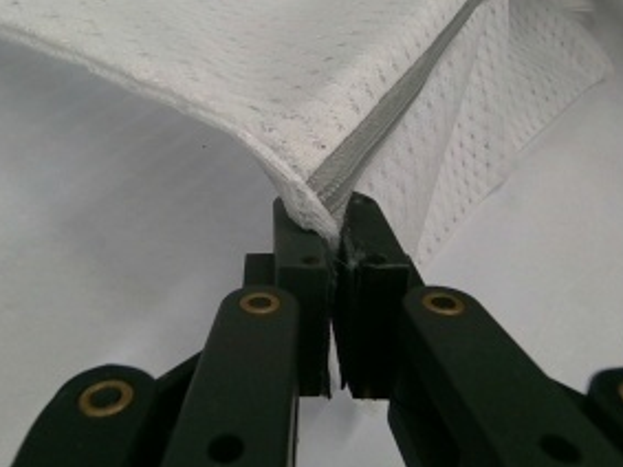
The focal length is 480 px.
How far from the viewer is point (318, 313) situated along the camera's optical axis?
3.26 inches

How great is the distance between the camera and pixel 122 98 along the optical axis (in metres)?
0.144

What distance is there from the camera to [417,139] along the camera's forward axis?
0.166m

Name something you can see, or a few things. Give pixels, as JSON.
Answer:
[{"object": "mesh cloth", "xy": [247, 34]}]

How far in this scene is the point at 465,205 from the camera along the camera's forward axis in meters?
0.194

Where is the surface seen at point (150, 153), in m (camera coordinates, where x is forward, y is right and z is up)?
(0.143, -0.049, 0.025)

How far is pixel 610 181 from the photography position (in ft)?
0.815

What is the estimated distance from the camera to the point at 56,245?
12.2 cm

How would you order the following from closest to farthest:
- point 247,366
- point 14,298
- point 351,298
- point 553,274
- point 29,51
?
point 247,366
point 351,298
point 14,298
point 29,51
point 553,274

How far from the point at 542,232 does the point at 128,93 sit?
17.6 centimetres

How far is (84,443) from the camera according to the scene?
50 millimetres

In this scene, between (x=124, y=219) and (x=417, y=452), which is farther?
(x=124, y=219)

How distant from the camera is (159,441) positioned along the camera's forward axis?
0.059 meters

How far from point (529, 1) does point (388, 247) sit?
23.9cm

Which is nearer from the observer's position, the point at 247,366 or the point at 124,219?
the point at 247,366

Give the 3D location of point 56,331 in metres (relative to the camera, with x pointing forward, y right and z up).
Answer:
(0.116, -0.065, -0.025)

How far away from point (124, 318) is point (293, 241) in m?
0.061

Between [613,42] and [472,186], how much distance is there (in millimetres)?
183
